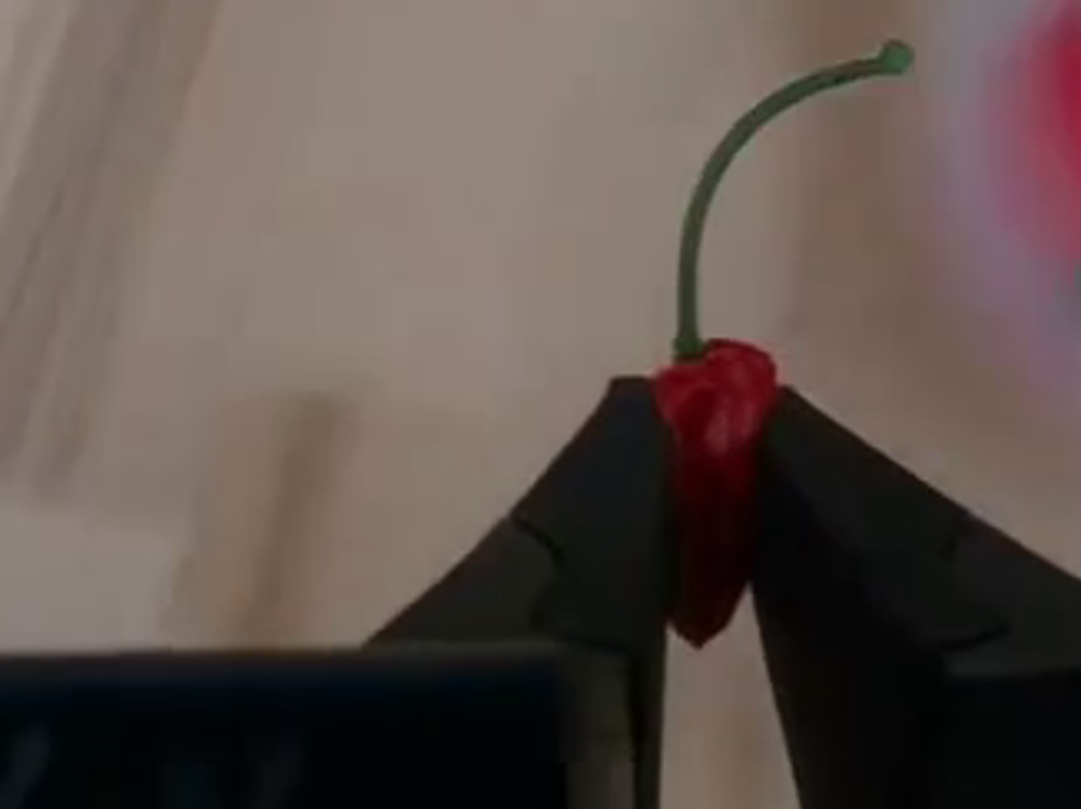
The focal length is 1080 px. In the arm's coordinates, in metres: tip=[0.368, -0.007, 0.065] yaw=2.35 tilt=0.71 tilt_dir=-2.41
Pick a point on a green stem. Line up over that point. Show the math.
Green stem: at (887, 64)
Where the gripper would land: (651, 524)
Gap right in the image ≈ 0.045 m
Gap up in the image ≈ 0.082 m
Image right, in the arm's axes = (cos(yaw), sin(yaw)) = (cos(2.35), sin(2.35)) = (-0.703, 0.711)
Image up, in the arm's axes = (-sin(yaw), cos(yaw)) = (-0.711, -0.703)
Move = gap right · image right + gap up · image up = 0.045 · (-0.703, 0.711) + 0.082 · (-0.711, -0.703) = (-0.090, -0.026) m
New position = tip + move = (0.368, -0.007) + (-0.090, -0.026) = (0.278, -0.033) m
Distance to move = √((-0.090)² + (-0.026)²) = 0.094 m
Already lined up (within 0.02 m)? 0.094 ≥ 0.02, so no
